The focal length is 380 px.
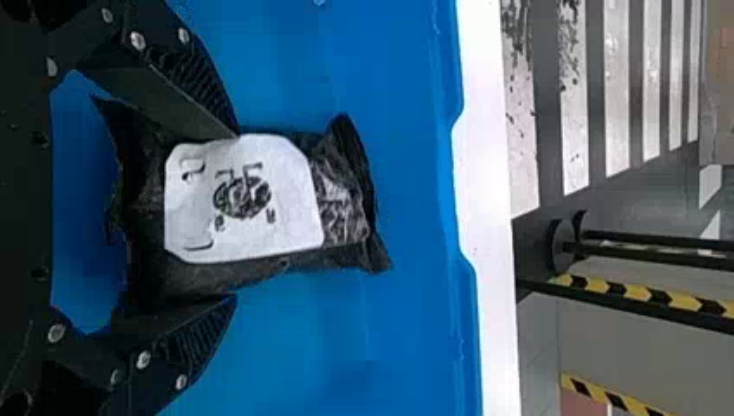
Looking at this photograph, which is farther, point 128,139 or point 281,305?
point 281,305

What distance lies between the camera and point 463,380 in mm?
217

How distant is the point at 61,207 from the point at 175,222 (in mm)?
55

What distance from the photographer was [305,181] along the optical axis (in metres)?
0.178

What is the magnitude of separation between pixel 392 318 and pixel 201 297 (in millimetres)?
127

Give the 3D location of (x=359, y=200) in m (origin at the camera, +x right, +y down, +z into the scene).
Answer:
(-0.005, -0.003, 0.201)

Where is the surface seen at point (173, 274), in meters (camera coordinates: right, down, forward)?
(-0.078, 0.028, 0.151)

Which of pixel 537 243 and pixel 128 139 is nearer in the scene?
pixel 128 139

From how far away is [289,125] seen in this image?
0.224 m

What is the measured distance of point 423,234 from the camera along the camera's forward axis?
21.9cm

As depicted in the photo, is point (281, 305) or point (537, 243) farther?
point (537, 243)

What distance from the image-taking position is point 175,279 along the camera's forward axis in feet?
0.497

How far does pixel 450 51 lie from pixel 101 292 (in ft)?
0.676

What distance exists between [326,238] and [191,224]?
0.061 meters

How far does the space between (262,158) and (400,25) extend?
106 mm

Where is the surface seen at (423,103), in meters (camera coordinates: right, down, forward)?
(0.030, -0.056, 0.202)

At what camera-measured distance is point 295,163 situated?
17.7cm

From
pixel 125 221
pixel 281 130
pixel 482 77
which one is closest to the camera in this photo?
pixel 125 221

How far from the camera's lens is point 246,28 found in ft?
0.675

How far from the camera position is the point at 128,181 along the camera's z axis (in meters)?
0.148

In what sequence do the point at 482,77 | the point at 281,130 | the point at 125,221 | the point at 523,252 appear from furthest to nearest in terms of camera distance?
the point at 523,252 → the point at 482,77 → the point at 281,130 → the point at 125,221

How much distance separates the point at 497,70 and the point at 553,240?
78.78 inches

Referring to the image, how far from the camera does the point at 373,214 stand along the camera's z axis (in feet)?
0.689
